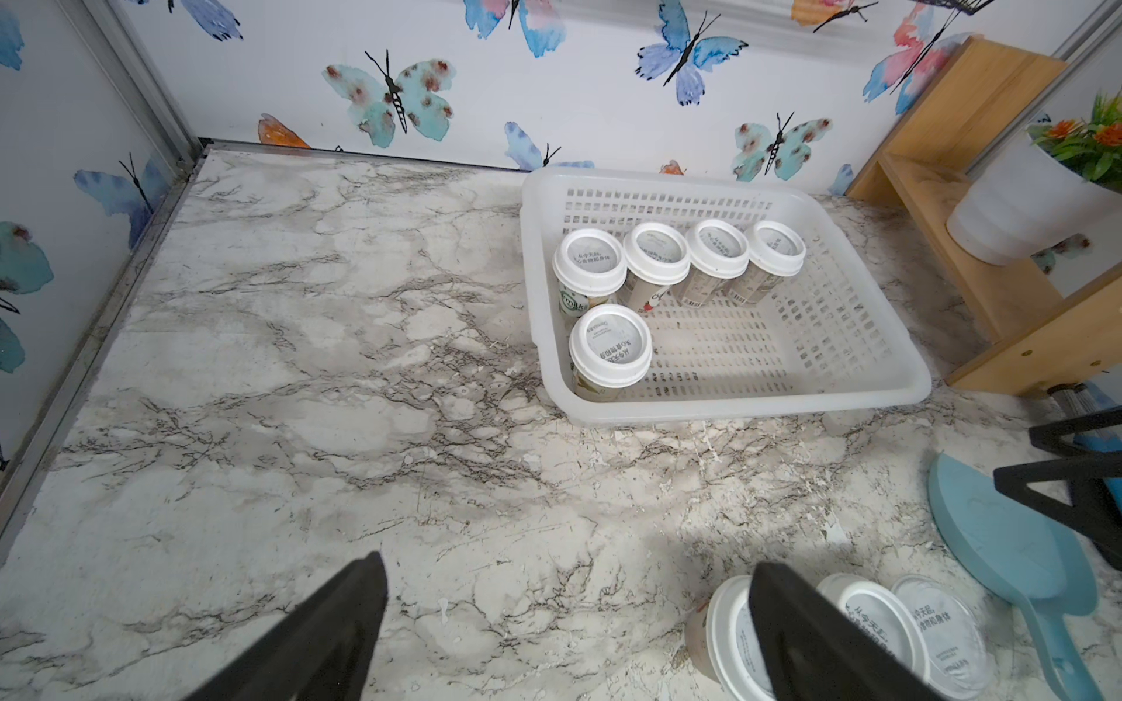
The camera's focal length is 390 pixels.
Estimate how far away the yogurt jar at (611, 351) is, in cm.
31.0
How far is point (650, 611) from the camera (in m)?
0.306
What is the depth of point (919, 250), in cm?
63.8
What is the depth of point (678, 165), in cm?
61.7
